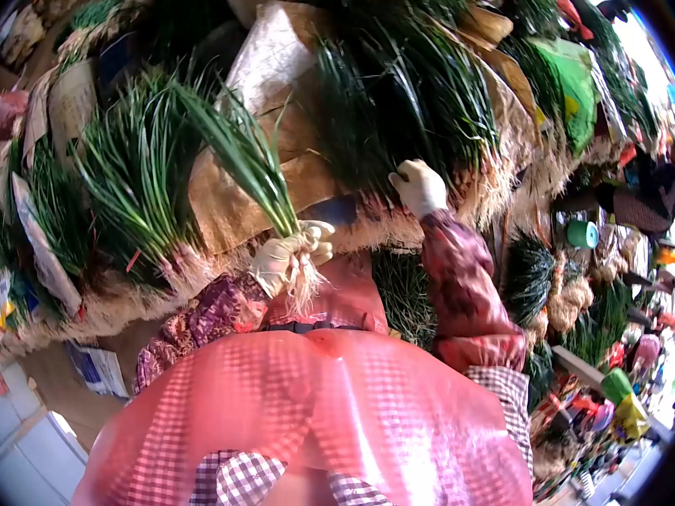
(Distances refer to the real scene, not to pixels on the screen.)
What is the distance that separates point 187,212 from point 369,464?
1.634 ft

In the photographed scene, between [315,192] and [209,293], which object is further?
[315,192]

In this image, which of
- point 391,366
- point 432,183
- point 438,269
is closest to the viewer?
point 391,366

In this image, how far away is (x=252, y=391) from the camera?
187mm

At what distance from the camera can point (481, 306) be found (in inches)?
12.18

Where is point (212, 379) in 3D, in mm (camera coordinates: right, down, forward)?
(-113, 117, 198)

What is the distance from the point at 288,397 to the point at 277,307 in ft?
0.824

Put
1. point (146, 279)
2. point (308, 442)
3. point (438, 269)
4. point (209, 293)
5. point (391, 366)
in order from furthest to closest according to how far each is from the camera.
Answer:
point (146, 279)
point (438, 269)
point (209, 293)
point (391, 366)
point (308, 442)

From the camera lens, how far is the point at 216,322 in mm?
313

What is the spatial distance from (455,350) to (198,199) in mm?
509

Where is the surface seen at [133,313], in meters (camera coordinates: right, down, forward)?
(-0.746, 0.227, 0.715)

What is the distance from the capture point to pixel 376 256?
3.716 ft

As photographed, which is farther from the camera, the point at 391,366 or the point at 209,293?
the point at 209,293

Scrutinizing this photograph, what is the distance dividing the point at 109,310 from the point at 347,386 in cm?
89.5

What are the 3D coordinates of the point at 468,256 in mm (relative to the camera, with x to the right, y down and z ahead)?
(188, 5, 340)

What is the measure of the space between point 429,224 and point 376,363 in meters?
0.245

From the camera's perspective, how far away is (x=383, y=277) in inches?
45.57

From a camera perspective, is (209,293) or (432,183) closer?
(209,293)

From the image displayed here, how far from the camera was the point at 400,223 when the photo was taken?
540 mm

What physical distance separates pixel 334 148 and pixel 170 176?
0.335 m

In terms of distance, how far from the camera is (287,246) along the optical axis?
0.350 m

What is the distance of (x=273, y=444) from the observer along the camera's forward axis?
0.134 meters

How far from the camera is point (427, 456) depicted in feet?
0.471
